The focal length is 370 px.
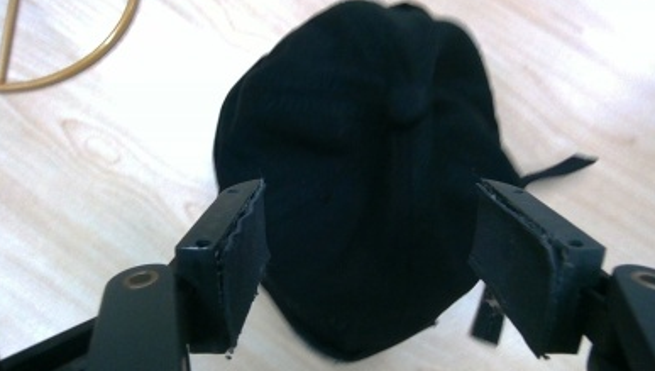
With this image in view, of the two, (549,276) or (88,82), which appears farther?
(88,82)

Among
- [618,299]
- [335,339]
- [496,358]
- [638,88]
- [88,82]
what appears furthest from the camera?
[638,88]

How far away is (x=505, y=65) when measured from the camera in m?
0.270

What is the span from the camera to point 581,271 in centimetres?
6.4

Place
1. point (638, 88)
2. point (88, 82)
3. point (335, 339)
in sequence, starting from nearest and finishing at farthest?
point (335, 339)
point (88, 82)
point (638, 88)

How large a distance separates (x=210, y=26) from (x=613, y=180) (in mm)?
309

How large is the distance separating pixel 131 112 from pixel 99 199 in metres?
0.059

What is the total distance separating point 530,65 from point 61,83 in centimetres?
33.2

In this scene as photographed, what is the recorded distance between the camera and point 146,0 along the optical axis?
26.2 cm

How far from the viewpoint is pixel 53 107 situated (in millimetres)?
243

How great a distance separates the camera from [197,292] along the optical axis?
70 mm

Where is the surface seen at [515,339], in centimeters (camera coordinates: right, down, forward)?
(11.9, 9.7, 22.8)

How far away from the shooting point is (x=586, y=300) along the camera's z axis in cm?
6.5

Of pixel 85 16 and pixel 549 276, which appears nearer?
pixel 549 276

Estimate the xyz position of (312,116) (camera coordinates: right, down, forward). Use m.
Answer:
(-0.007, -0.032, 0.172)

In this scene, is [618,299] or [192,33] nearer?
[618,299]

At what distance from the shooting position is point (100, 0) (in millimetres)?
260

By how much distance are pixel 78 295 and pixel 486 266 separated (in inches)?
9.11

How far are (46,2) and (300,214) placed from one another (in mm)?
240

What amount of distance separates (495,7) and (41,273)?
0.360 meters

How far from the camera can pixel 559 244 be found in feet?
0.217

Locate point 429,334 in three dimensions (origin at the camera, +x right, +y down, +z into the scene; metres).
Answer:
(0.063, 0.092, 0.226)

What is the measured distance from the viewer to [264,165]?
0.189 m
